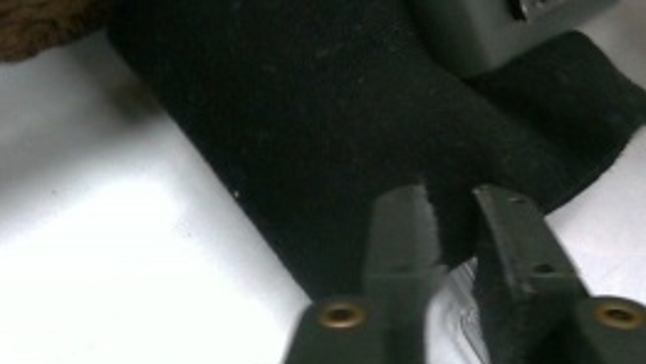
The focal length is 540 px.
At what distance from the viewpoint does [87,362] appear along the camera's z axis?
0.11m

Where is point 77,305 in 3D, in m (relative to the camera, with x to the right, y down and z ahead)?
(-0.049, 0.025, 0.115)

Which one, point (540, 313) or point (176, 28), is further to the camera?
point (176, 28)

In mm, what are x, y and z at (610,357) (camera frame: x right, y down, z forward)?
(30, 19, 52)

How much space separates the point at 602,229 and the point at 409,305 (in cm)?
10.9

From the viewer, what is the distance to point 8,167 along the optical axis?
0.401 ft

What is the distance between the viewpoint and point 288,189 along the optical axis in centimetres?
10.2

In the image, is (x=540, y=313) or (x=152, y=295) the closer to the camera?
(x=540, y=313)

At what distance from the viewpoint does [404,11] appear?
0.395ft

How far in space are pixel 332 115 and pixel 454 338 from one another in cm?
6.4

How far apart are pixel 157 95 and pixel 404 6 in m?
0.06

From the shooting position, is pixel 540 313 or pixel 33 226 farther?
pixel 33 226

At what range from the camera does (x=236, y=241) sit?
0.13 meters

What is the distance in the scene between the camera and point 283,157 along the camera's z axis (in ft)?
0.34

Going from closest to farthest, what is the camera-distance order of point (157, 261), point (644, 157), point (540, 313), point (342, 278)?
point (540, 313), point (342, 278), point (157, 261), point (644, 157)

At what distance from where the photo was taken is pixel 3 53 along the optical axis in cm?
12.2

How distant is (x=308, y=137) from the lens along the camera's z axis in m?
0.10

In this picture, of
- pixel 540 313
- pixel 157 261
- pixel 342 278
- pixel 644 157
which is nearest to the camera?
pixel 540 313

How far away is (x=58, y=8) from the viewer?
120 mm

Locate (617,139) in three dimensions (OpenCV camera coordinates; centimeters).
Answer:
(6.6, -1.0, 11.3)

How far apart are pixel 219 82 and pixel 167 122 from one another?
0.03 m
